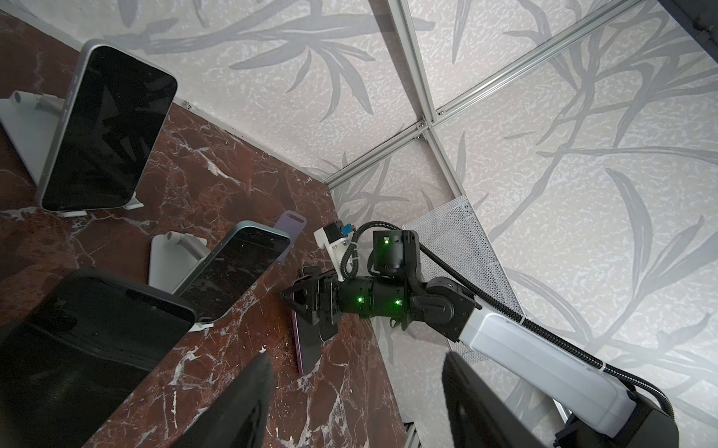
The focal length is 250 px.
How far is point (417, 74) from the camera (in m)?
0.564
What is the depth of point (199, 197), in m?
0.387
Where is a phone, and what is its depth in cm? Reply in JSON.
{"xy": [120, 92], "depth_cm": 21.3}
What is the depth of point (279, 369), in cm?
38.9
